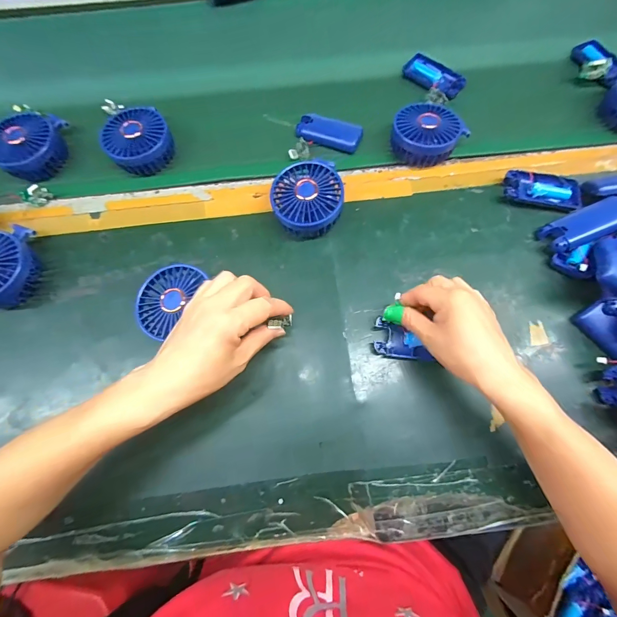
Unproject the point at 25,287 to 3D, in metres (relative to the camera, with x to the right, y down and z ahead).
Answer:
(-0.334, -0.025, 0.383)

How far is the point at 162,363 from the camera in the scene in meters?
0.269

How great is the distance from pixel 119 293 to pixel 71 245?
98 millimetres

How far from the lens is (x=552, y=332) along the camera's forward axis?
373mm

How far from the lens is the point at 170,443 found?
1.149ft

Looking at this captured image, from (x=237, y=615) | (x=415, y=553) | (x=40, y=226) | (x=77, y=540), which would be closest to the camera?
(x=237, y=615)

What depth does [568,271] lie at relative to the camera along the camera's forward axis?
0.381m

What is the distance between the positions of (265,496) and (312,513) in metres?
0.051

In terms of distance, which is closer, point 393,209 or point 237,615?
point 237,615

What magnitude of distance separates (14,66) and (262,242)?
0.675 metres

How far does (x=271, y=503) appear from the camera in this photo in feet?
1.088

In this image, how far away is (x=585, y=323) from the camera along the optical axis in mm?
368

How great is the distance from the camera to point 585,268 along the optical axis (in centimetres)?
36.1

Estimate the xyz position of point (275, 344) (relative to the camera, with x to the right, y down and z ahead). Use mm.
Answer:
(-39, 42, 380)

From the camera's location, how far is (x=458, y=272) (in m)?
0.394

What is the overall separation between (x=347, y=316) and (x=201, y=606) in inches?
11.10

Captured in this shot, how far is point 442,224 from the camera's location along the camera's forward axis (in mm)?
417

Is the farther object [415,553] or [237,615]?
[415,553]

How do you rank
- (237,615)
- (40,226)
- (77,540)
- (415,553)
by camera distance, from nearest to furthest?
(237,615) → (77,540) → (415,553) → (40,226)

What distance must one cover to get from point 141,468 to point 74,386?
0.403ft

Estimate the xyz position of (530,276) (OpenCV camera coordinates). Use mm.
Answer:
(269, -38, 394)

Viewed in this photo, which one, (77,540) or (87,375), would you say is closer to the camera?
(77,540)

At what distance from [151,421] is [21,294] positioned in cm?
26.8
